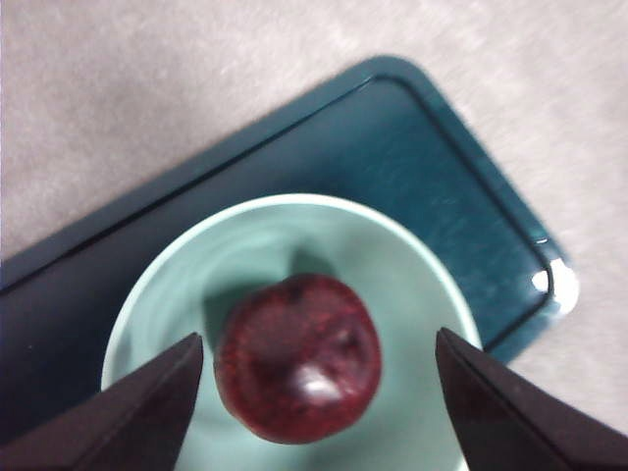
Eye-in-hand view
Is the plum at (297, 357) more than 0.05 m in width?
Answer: Yes.
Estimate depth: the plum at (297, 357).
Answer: Approx. 149 mm.
